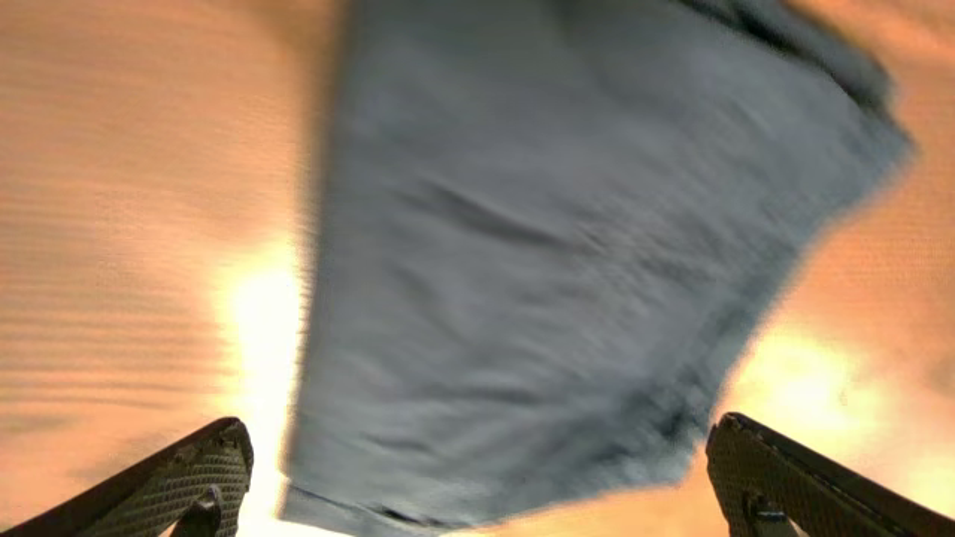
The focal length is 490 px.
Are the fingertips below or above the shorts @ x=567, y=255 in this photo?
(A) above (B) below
(B) below
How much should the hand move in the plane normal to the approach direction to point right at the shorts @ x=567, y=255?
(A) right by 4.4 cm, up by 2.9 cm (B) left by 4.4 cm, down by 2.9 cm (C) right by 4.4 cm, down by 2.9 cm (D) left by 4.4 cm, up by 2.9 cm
(C) right by 4.4 cm, down by 2.9 cm
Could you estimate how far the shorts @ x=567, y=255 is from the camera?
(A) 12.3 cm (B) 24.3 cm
(B) 24.3 cm
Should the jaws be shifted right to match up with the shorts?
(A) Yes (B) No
(A) Yes
